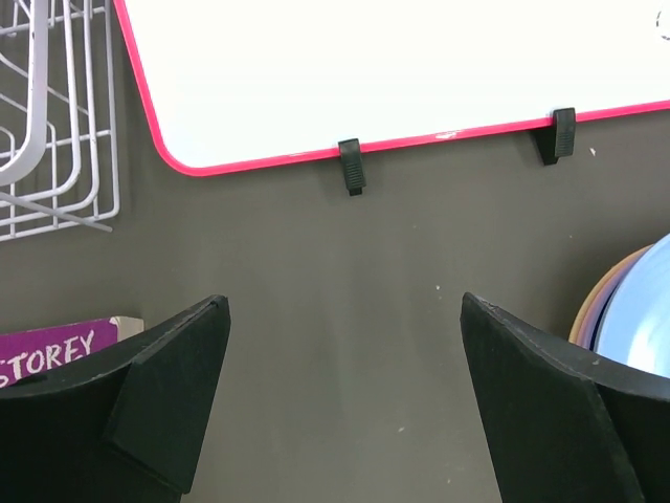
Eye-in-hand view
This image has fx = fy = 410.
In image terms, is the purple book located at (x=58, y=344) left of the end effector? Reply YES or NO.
YES
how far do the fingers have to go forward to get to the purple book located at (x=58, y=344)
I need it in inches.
1.3 in
